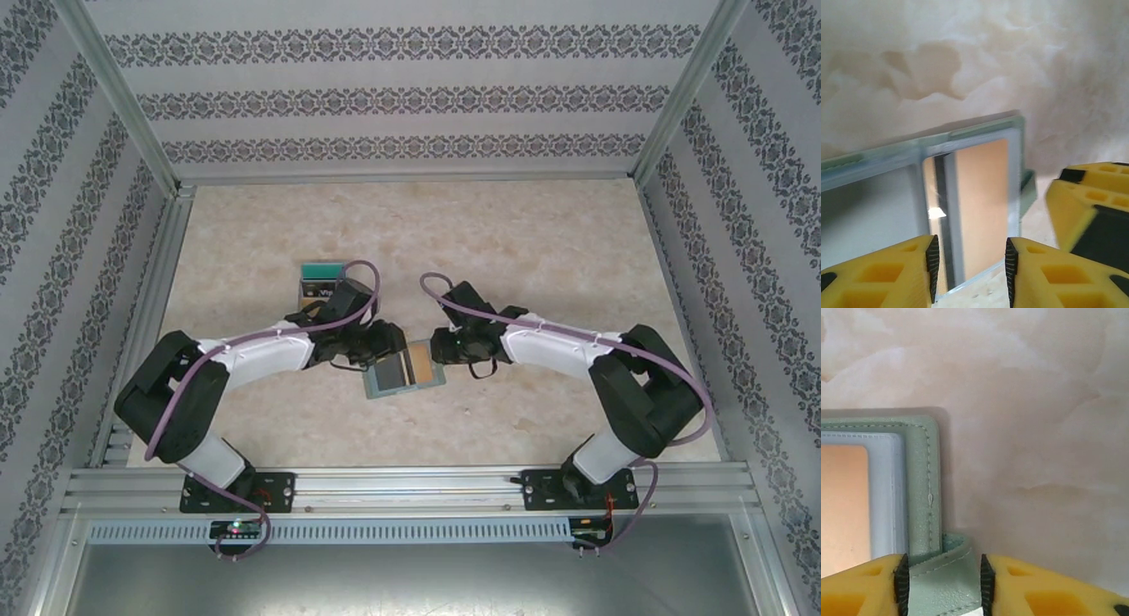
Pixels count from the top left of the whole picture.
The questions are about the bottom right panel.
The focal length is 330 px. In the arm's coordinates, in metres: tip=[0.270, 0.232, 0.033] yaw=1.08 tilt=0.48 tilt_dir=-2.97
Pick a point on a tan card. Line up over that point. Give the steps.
Tan card: at (825, 509)
Where the gripper would land: (962, 546)
Error right in the picture ≈ -0.050 m
Error up in the picture ≈ 0.009 m
Picture right, in the arm's axes = (cos(yaw), sin(yaw)) = (cos(1.08), sin(1.08)) = (0.471, 0.882)
Picture up, in the arm's axes = (-sin(yaw), cos(yaw)) = (-0.882, 0.471)
Move = error right × picture right + error up × picture up = -0.050 × (0.471, 0.882) + 0.009 × (-0.882, 0.471) = (-0.031, -0.040) m
Target = tip + move = (0.270, 0.232) + (-0.031, -0.040) = (0.239, 0.192) m
Distance to move = √((-0.031)² + (-0.040)²) = 0.051 m
Already lined up (within 0.02 m)? 0.051 ≥ 0.02, so no
